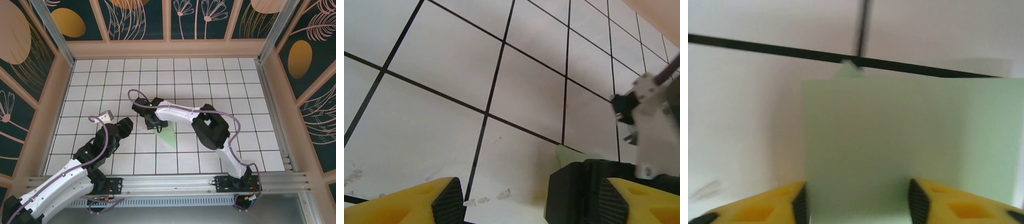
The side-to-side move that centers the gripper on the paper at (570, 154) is 5 cm to the right.
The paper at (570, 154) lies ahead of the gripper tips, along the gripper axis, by 17 cm.
